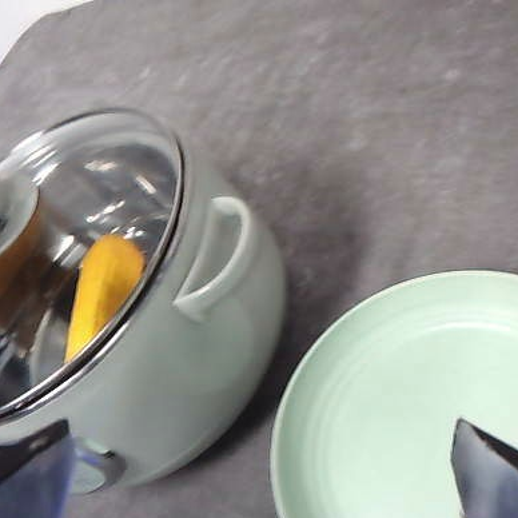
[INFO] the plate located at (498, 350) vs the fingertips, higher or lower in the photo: Higher
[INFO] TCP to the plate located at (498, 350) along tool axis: 20cm
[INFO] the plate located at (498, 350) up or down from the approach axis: Down
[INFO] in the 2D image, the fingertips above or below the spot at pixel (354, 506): Above
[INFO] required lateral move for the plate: Right
